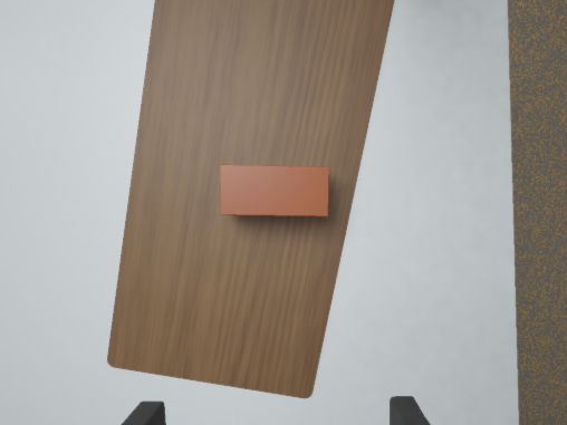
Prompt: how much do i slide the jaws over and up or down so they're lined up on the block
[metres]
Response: Left 0.02 m; up 0.09 m

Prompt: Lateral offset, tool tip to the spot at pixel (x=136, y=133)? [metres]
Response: Left 0.18 m

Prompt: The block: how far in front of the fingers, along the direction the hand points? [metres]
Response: 0.25 m

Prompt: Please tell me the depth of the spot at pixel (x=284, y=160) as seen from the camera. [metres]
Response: 0.39 m

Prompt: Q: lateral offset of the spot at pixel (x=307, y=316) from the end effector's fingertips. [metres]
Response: Right 0.01 m

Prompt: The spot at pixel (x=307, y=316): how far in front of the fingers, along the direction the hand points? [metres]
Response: 0.29 m

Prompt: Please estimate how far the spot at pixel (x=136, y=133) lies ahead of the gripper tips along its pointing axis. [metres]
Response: 0.29 m

